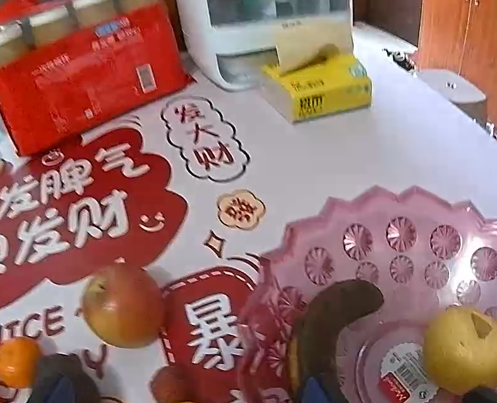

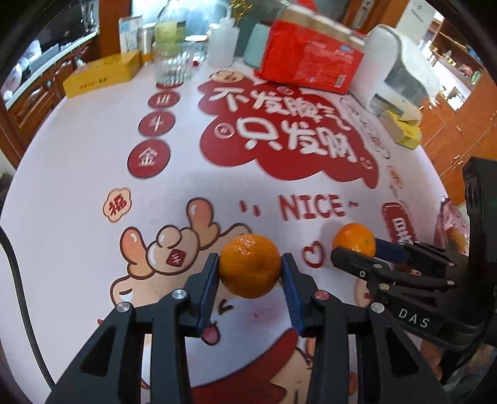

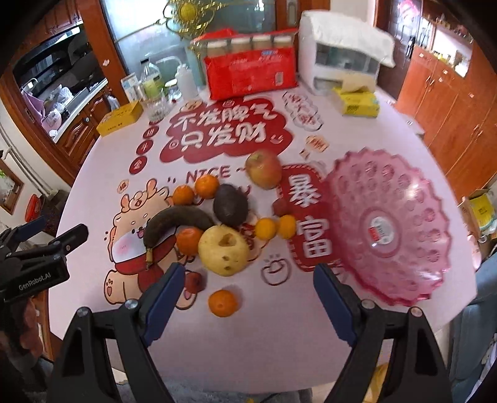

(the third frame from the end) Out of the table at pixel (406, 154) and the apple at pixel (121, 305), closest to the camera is the apple.
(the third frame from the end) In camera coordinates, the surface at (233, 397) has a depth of 264 millimetres.
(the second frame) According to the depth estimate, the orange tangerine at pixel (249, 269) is 104 millimetres from the camera.
